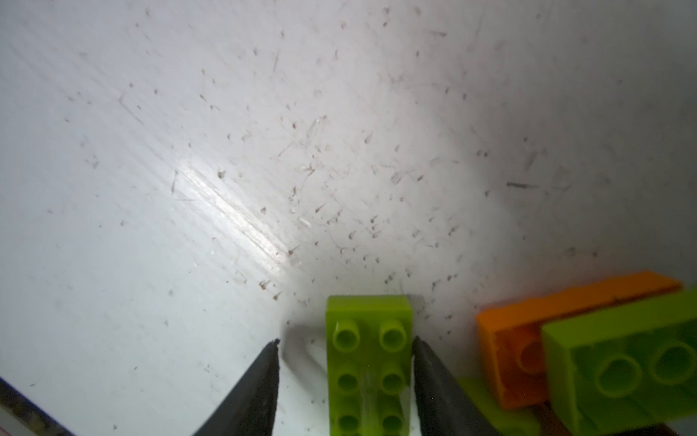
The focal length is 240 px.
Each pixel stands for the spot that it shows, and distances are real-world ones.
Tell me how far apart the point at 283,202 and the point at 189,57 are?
2.18 inches

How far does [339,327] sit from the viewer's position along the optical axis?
0.086 m

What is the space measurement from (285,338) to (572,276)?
0.378 feet

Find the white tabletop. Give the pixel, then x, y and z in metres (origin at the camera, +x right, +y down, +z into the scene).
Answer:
(225, 150), at (-0.044, -0.021, 0.088)

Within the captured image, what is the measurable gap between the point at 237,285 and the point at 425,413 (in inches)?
3.14

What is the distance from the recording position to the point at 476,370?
10.2 centimetres

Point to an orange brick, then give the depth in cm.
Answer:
(528, 339), 8.5 cm

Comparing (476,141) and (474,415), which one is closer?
(474,415)

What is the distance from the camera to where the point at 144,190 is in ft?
0.298

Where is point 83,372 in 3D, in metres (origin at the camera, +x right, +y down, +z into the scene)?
(-0.114, 0.064, 0.105)

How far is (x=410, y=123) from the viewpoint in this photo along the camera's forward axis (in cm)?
8.5

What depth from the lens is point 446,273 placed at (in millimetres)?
95

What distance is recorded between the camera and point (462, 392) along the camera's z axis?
6.8 centimetres

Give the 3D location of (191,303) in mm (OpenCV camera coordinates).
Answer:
(-63, 34, 99)

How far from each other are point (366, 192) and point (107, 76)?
97mm

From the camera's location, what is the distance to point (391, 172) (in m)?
0.088

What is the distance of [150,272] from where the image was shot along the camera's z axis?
3.80 inches
